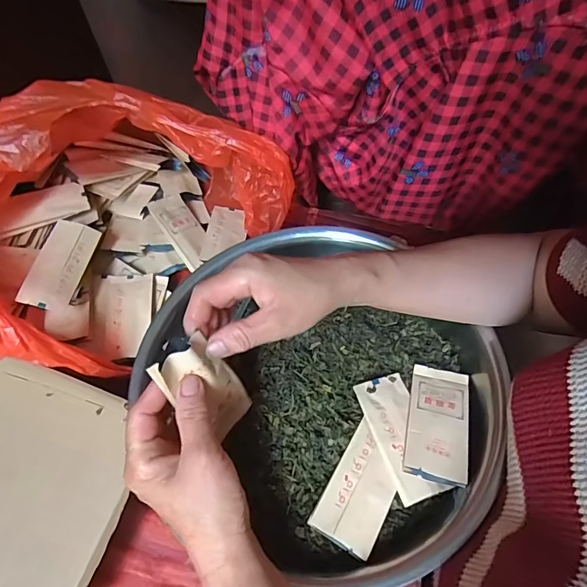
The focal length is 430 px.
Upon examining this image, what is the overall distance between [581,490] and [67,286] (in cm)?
49.4

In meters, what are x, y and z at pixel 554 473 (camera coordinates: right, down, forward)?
(0.157, 0.109, 0.263)

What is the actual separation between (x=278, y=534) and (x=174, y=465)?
12.5 centimetres

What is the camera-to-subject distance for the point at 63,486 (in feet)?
1.482

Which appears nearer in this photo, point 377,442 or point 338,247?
point 377,442

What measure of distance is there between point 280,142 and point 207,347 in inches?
11.58

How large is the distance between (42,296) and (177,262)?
0.159 meters

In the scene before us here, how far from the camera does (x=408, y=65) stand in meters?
0.466

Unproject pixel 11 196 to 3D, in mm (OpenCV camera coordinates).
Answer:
(-337, -116, 520)

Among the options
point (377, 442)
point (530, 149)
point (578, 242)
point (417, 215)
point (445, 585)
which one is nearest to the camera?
point (445, 585)

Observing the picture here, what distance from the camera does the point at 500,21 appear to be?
0.385 metres

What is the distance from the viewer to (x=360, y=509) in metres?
0.357

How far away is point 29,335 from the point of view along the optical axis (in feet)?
1.285

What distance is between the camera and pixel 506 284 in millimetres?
375

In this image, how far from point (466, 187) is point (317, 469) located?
401mm

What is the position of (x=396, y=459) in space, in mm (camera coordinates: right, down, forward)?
(90, 144, 378)

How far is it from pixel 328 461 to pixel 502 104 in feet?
1.297

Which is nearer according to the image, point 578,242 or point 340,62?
point 578,242

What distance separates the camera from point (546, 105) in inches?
16.29

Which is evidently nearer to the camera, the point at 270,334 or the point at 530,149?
the point at 270,334

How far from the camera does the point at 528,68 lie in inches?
15.95

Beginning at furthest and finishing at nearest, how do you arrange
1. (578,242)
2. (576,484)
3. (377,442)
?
(377,442)
(578,242)
(576,484)

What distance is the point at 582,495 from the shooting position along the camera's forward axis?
0.241 metres
